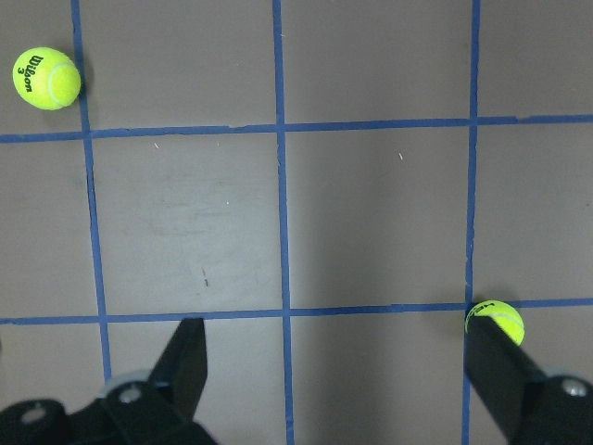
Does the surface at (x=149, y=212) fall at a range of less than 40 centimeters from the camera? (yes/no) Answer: no
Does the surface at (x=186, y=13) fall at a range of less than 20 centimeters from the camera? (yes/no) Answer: no
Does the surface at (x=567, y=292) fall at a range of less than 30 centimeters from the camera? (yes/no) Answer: no
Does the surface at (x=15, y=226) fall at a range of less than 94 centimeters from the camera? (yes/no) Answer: yes
